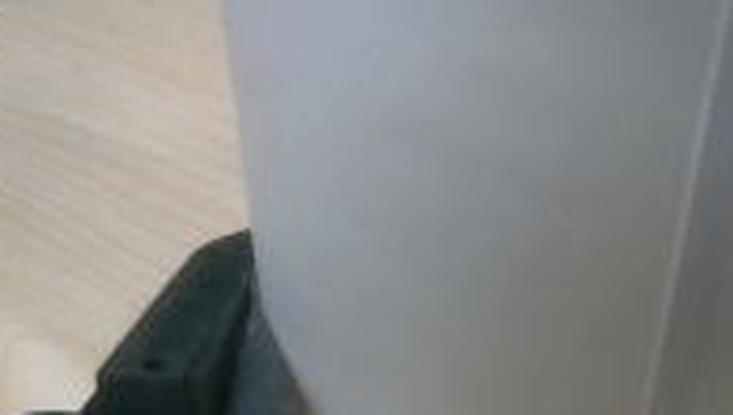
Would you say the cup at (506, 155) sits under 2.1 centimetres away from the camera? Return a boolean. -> False
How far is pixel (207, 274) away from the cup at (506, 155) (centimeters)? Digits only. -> 4.1
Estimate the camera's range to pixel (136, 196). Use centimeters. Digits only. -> 31.9
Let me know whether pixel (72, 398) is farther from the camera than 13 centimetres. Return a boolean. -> True
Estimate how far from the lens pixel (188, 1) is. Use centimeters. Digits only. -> 52.7
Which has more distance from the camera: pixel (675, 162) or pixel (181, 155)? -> pixel (181, 155)
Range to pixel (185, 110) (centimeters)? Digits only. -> 38.5
